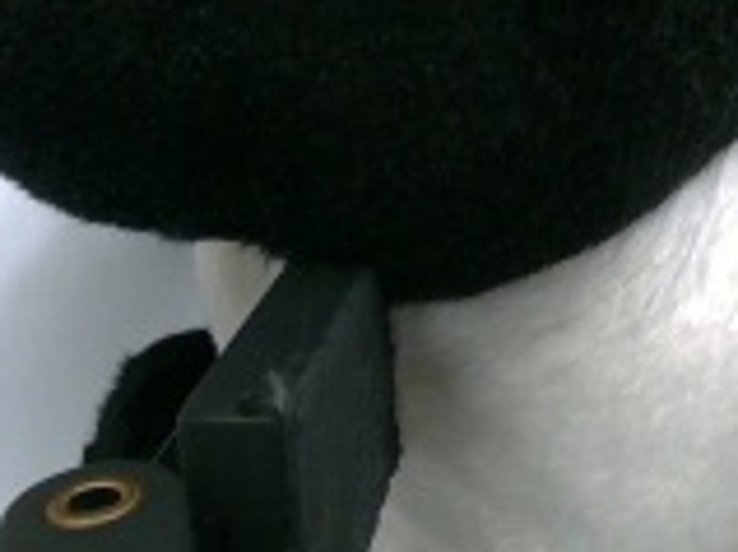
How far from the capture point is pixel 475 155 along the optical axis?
8.4 centimetres

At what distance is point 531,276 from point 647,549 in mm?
28

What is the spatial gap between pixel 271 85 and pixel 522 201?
23mm

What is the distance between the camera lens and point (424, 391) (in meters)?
0.09

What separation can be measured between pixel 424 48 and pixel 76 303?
16.7 cm

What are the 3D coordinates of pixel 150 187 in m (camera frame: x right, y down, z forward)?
(-0.018, -0.007, 0.088)

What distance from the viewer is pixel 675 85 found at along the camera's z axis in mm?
82

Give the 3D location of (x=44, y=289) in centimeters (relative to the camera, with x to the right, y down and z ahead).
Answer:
(-6.9, 0.3, 23.6)

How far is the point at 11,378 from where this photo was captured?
0.735 ft

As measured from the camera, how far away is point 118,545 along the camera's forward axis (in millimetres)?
65

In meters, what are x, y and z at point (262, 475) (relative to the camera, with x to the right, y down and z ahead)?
(-0.007, 0.013, 0.069)

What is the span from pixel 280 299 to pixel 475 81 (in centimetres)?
2.4

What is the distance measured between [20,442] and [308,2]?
15.6 cm

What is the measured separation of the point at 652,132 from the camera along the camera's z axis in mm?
83

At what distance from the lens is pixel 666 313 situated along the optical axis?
0.08 m

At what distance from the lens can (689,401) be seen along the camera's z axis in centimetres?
8.2

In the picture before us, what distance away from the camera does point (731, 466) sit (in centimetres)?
8.4
